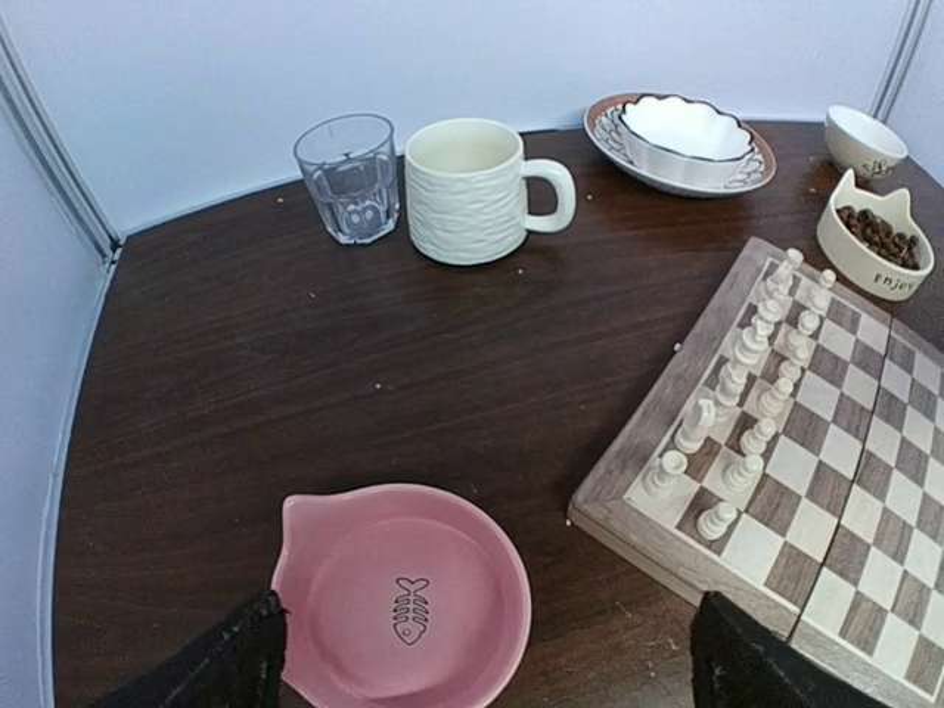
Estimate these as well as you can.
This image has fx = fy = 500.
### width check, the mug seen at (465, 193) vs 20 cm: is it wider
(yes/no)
no

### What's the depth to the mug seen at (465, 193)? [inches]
13.2 in

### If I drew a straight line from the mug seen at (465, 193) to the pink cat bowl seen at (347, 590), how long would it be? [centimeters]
26.6 cm

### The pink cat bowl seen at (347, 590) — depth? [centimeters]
24.3 cm

